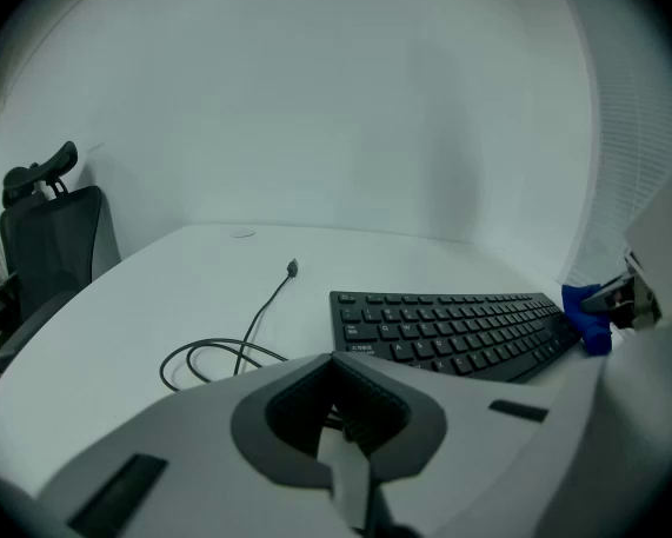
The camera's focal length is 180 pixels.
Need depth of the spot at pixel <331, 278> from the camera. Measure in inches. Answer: 9.7 inches
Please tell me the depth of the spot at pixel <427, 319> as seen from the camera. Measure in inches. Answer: 5.9 inches
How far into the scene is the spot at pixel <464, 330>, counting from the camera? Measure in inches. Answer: 5.5 inches
